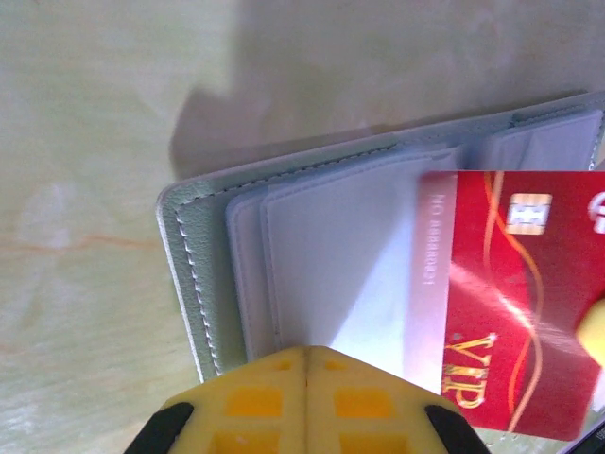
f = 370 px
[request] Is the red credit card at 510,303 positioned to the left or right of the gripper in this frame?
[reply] right
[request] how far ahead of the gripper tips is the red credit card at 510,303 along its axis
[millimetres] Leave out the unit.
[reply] 11
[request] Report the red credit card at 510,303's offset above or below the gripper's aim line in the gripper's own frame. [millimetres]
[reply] up by 4
